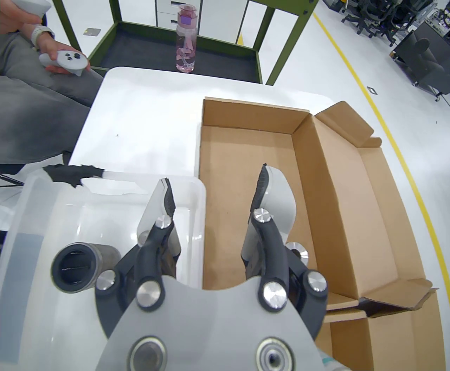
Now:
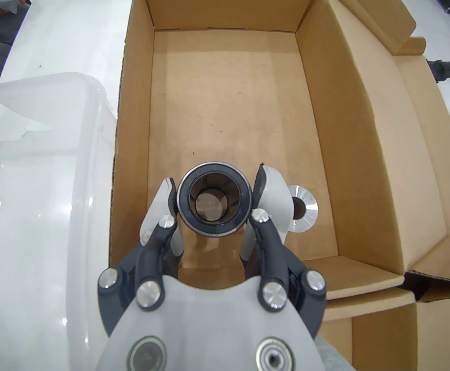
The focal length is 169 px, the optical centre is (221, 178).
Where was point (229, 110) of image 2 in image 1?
[250, 185]
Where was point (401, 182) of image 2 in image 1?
[354, 243]
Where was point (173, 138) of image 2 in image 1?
[214, 201]
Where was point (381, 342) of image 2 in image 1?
[350, 349]
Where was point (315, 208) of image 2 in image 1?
[306, 256]
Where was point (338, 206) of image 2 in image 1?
[319, 254]
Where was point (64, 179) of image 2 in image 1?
[135, 224]
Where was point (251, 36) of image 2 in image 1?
[264, 135]
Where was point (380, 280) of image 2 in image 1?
[343, 301]
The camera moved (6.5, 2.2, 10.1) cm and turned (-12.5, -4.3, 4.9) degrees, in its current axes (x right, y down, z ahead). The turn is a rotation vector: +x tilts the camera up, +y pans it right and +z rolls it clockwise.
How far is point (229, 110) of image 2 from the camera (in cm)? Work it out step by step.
Same point in image 1: (250, 185)
Lens distortion: small
With the camera's turn undone = (250, 185) rotated by (12.5, 4.3, -4.9) degrees = (263, 144)
Disparity in x = 263 - 229 = 34 px
Pixels from centre = 263 - 221 = 42 px
Depth = (focal length · move right - pixels from centre · move ahead) / disparity = (169 · 6.5 - 42 · 10.1) / 34 = (1098.5 - 424.2) / 34 = 674.3 / 34 = 19.8 cm
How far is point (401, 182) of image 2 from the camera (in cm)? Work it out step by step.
Same point in image 1: (354, 243)
Lens distortion: too large to triangulate
Estimated depth ≈ 13.1 cm
